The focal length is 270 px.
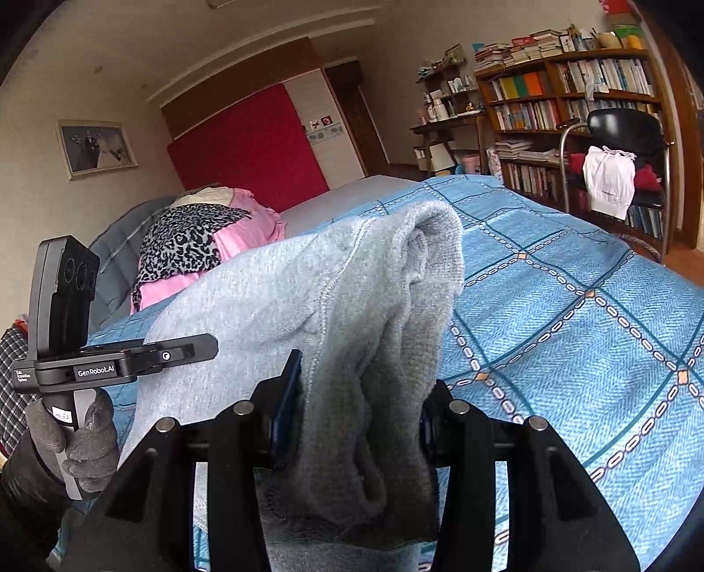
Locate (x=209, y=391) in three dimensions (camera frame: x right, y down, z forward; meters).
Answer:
(-0.088, 0.065, 0.146)

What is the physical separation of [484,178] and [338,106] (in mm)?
3460

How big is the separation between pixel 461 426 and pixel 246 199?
2.261 m

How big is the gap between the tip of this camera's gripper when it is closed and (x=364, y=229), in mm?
69

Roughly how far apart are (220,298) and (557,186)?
2.165 metres

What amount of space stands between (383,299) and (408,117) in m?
4.099

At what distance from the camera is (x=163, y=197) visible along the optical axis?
2.101m

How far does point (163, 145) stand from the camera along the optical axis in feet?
8.483

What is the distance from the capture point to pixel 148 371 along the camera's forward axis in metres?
0.130

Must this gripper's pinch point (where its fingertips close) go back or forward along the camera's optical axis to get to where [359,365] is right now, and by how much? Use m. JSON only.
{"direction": "back", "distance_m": 0.030}

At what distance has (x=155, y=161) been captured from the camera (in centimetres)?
235.7

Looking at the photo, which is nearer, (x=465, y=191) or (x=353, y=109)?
(x=465, y=191)

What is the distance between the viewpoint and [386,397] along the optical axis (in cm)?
9.0

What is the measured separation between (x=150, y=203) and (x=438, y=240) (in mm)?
2587

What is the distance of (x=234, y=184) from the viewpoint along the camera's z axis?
3094 millimetres

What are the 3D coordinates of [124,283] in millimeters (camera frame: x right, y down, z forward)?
(-1398, -31, 1256)

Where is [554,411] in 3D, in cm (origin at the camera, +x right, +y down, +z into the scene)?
(12.8, 7.7, 12.0)

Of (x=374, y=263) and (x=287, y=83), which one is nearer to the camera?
(x=374, y=263)

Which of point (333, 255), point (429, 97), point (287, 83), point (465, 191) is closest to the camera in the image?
point (333, 255)

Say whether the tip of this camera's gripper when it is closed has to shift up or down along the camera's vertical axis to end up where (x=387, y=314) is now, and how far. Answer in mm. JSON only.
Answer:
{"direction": "up", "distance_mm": 26}

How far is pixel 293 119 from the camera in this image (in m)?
2.860

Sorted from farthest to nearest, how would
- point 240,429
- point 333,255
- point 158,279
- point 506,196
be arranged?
1. point 158,279
2. point 506,196
3. point 333,255
4. point 240,429

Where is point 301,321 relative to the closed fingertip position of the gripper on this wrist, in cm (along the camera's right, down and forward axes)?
(-2.8, -1.8, 1.9)

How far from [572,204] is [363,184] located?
1693 millimetres

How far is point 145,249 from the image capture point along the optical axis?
130.2cm

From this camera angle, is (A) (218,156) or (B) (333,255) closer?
(B) (333,255)

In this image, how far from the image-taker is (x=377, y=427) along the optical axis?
8.6cm
